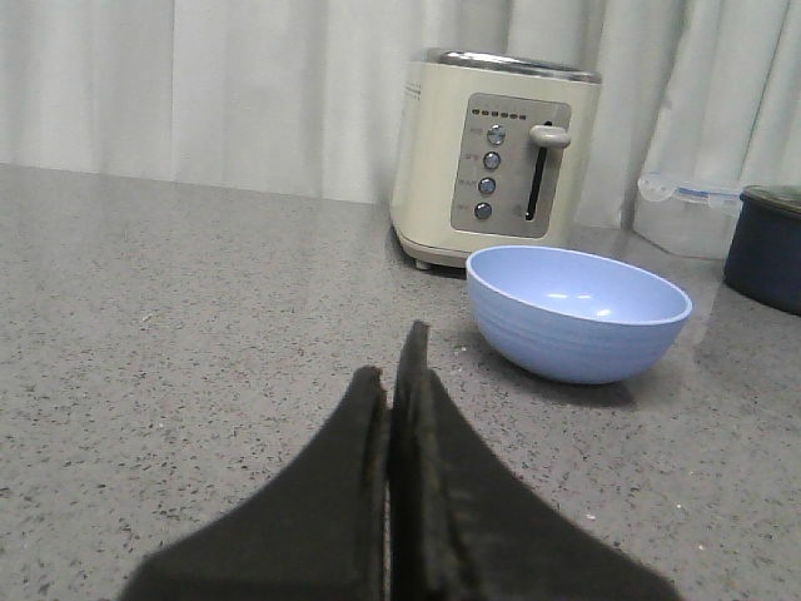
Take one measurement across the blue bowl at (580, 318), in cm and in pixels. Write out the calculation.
Physical span ≈ 11.3 cm
Opposite edges: (469, 291), (671, 341)
Span in the image = √((671 − 469)² + (341 − 291)²) = 208 px
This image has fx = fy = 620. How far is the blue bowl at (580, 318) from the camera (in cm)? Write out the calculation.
Depth = focal length × physical span / span in the image = 620 × 11.3 / 208 = 33.7 cm
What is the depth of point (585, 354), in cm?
32.7
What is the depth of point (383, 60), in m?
0.723
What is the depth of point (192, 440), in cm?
27.4
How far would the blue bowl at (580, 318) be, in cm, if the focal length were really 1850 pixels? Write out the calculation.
Depth = focal length × physical span / span in the image = 1850 × 11.3 / 208 = 100.5 cm
